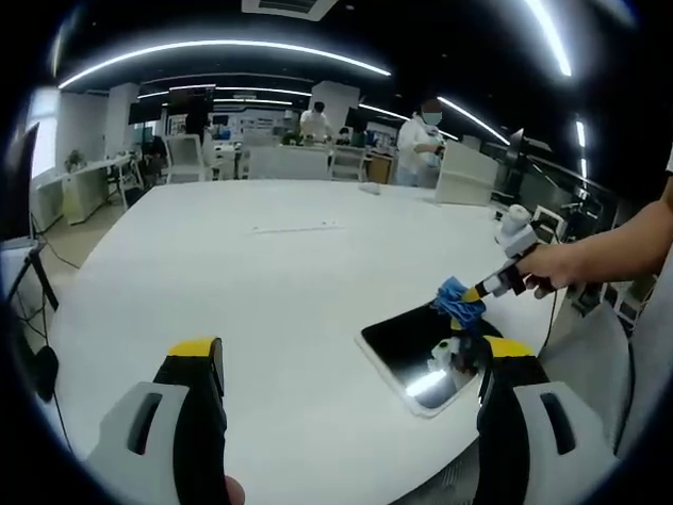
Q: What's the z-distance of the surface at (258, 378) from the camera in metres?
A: ~0.236 m
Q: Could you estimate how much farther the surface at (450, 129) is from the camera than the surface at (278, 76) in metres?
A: ~0.651 m
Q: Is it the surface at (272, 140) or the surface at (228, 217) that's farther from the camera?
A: the surface at (272, 140)
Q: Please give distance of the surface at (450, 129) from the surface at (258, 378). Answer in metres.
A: ~6.601 m
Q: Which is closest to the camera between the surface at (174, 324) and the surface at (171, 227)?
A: the surface at (174, 324)
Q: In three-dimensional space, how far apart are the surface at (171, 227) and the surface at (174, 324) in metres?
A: ~0.430 m
